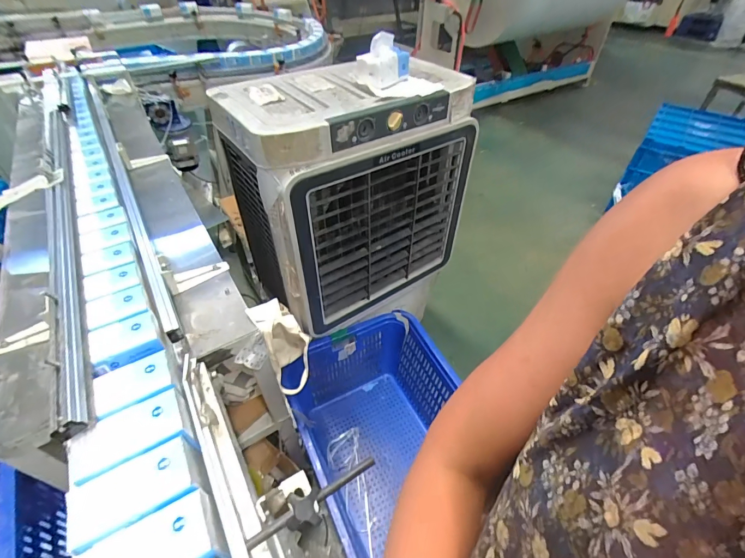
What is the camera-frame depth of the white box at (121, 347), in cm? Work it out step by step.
Edges: (89, 354), (157, 330)
True size across the view ≈ 10.9 cm
Apparent size = √((157 − 89)² + (354 − 330)²) = 72 px
Focal length ≈ 350 px
Distance from the camera = focal length × true size / apparent size = 350 × 10.9 / 72 = 53.0 cm
